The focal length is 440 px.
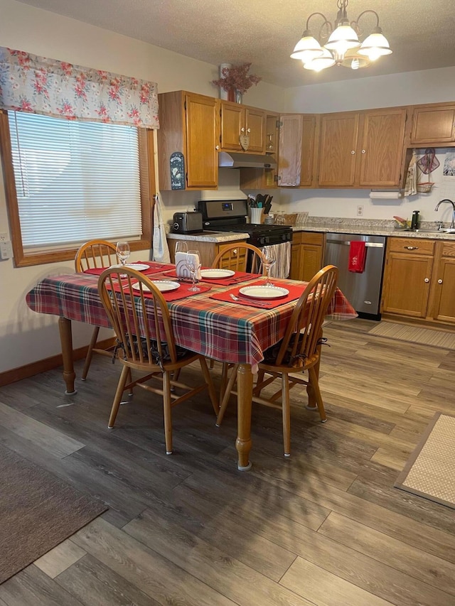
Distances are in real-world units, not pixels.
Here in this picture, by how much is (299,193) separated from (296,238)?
2.95ft

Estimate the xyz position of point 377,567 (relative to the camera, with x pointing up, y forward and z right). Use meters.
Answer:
(-1.00, 1.65, 0.56)

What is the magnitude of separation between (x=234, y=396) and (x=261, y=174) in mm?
3087

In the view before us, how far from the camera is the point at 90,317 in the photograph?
2592mm

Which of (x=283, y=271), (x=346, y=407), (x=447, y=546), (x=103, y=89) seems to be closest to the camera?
(x=447, y=546)

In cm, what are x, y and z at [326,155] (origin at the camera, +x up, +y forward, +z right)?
(171, 512, 115)

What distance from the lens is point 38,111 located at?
3057 millimetres

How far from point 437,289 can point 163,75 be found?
3.32 meters

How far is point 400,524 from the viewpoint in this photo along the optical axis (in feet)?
6.14

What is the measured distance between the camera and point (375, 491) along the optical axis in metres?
2.07

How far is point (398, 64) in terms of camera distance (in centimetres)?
442

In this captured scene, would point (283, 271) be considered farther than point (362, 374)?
Yes

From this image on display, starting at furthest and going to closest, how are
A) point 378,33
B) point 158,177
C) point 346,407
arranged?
1. point 158,177
2. point 346,407
3. point 378,33

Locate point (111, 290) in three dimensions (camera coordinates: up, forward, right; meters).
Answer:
(0.06, 2.24, -0.59)

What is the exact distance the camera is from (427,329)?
177 inches

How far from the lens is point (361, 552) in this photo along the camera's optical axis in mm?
1721

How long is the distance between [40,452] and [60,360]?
1.22 meters

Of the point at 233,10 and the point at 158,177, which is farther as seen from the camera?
the point at 158,177

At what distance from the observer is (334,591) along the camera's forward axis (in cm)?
155

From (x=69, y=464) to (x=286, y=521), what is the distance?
1129mm

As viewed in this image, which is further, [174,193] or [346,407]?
[174,193]

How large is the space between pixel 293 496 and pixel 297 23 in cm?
321

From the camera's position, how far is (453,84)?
452 cm
